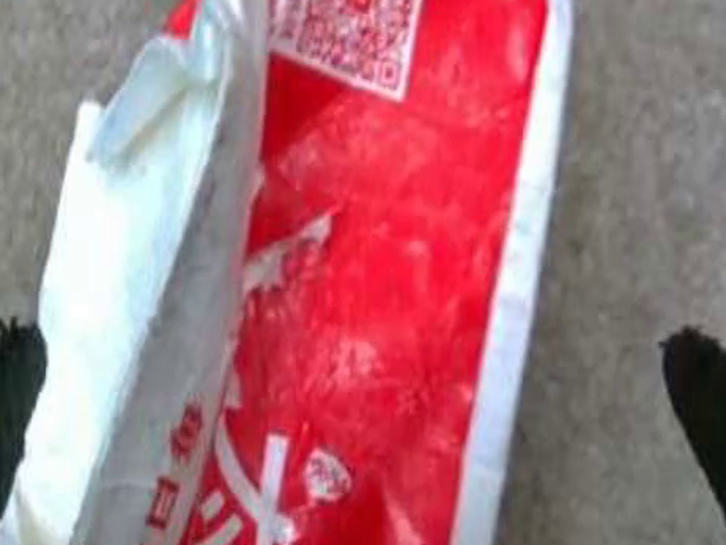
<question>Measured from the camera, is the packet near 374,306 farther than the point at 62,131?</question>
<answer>no</answer>
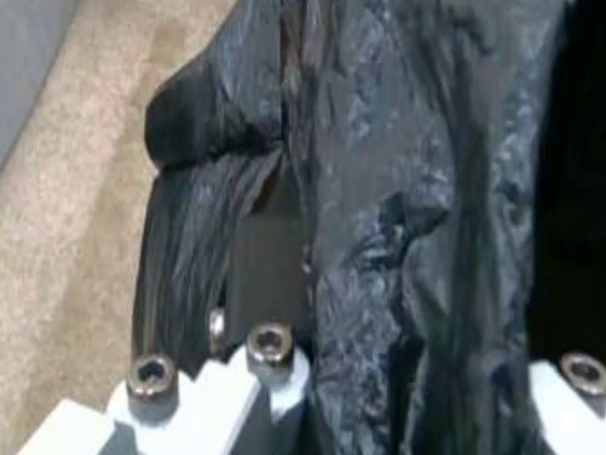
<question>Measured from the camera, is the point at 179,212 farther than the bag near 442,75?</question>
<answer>yes</answer>
